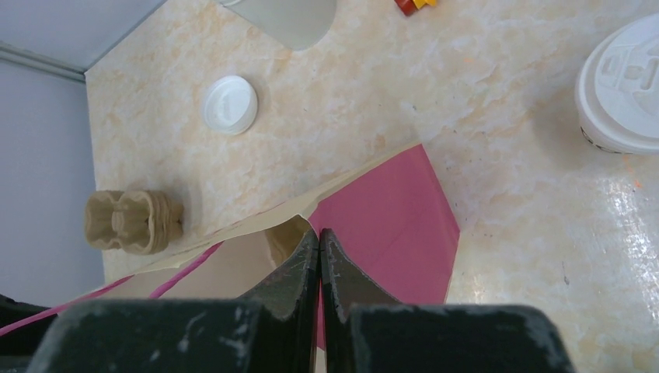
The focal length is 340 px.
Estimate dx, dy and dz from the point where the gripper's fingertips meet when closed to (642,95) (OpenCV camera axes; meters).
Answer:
(0.195, -0.078, 0.055)

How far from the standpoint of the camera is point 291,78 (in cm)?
49.1

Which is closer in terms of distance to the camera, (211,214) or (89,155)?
(211,214)

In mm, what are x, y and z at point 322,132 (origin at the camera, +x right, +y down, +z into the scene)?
(-11, -77, 461)

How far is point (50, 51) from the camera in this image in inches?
29.98

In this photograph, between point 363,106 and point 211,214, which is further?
point 211,214

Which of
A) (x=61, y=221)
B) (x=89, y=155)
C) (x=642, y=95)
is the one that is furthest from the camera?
(x=89, y=155)

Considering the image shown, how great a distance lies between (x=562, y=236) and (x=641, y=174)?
0.270 feet

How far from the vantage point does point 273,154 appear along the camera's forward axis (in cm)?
50.1

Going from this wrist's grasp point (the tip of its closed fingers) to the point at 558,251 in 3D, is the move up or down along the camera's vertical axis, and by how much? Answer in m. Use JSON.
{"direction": "down", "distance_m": 0.040}

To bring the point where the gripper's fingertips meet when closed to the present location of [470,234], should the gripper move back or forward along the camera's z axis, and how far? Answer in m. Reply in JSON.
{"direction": "forward", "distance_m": 0.212}

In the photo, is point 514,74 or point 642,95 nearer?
point 642,95

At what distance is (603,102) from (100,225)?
738mm

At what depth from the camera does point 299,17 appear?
42.4 centimetres

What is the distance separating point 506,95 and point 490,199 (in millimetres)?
110

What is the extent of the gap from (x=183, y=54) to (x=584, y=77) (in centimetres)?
62.0

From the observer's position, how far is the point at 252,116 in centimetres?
50.7

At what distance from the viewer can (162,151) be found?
25.07 inches

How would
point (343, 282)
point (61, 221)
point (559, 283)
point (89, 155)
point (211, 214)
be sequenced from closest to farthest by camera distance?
1. point (343, 282)
2. point (559, 283)
3. point (211, 214)
4. point (61, 221)
5. point (89, 155)

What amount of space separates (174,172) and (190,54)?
0.220 metres

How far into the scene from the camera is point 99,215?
24.55 inches

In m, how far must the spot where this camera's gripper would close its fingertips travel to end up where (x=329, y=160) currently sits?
0.310

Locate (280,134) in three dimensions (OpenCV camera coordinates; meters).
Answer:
(-0.073, -0.080, 0.497)

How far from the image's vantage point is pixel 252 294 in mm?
80

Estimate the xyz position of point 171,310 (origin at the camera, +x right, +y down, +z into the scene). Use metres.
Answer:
(-0.016, 0.012, 0.033)

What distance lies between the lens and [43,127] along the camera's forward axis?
2.474 feet

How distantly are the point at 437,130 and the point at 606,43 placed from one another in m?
0.178
